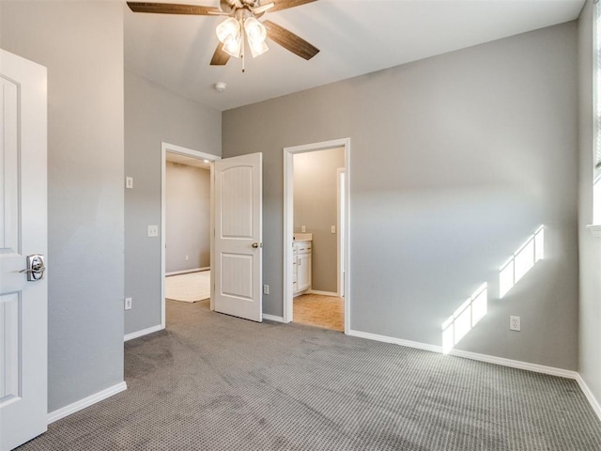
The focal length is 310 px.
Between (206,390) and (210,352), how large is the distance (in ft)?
2.12

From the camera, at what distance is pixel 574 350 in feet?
7.55

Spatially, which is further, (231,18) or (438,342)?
(438,342)

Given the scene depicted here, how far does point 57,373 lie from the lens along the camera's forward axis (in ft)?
5.98

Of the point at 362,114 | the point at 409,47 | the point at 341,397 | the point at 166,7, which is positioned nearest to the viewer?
the point at 166,7

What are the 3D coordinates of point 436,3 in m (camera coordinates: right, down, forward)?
(0.95, -1.55, 2.14)

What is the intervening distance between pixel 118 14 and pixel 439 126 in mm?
2656

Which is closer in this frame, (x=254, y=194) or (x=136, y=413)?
(x=136, y=413)

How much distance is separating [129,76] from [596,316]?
14.2 ft

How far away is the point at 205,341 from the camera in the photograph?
3023mm

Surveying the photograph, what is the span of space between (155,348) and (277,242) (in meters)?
1.67

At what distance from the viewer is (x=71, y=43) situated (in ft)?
6.20

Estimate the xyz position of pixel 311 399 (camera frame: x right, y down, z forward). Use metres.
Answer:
(0.07, 1.15, 2.02)

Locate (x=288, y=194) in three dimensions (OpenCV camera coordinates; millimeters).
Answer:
(-140, -365, 3666)

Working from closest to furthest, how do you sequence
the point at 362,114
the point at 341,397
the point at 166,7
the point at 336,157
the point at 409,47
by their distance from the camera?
the point at 166,7, the point at 341,397, the point at 409,47, the point at 362,114, the point at 336,157

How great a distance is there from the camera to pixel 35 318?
1.65 m

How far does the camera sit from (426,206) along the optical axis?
285 centimetres

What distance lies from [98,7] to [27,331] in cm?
201

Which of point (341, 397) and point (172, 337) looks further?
point (172, 337)

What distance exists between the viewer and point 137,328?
319 cm

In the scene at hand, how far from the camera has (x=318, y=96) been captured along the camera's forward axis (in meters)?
3.43

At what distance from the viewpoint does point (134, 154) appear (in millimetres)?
3186

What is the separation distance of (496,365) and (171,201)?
22.5 feet
